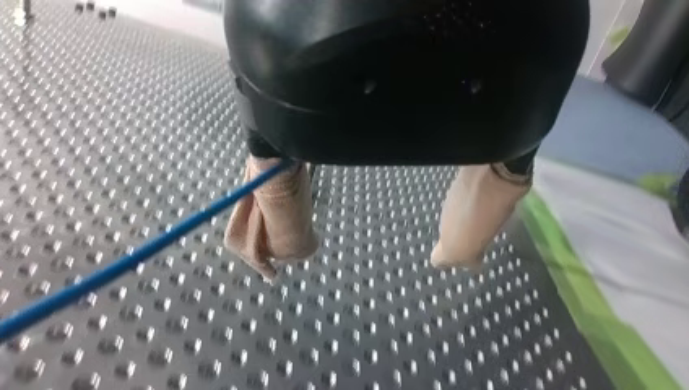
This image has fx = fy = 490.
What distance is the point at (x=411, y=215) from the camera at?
around 39.2 centimeters
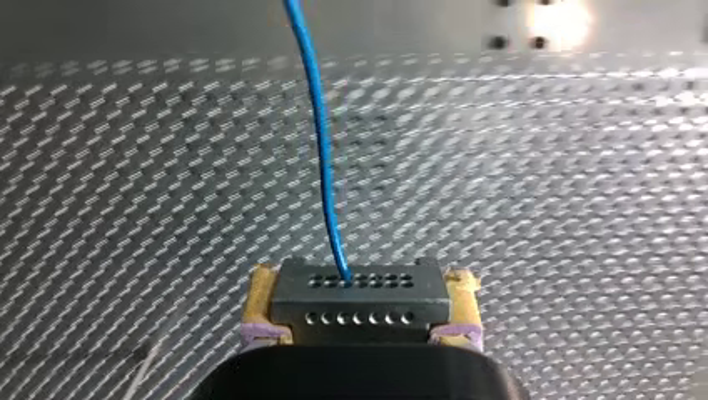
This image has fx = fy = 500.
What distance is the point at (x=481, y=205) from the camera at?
around 43.2 centimeters
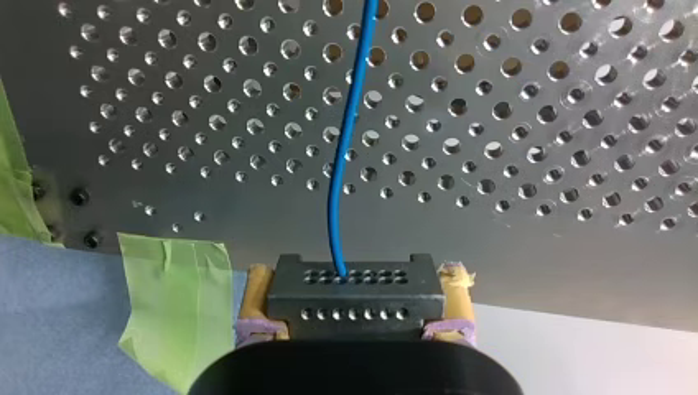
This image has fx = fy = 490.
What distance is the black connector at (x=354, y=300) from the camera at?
around 11.9 centimeters
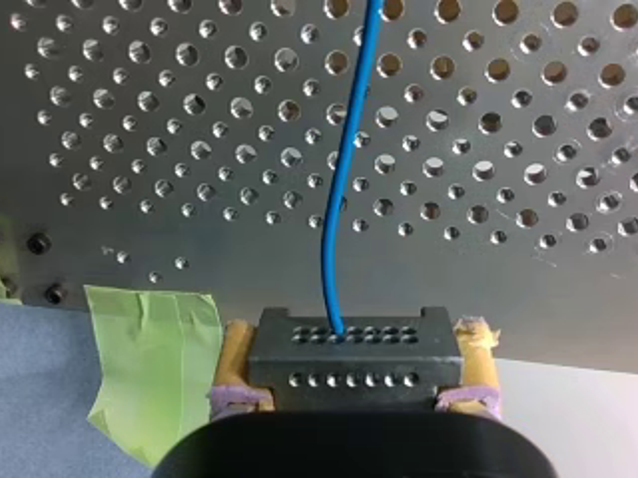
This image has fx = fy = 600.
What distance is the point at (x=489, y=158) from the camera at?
around 23.6 centimeters
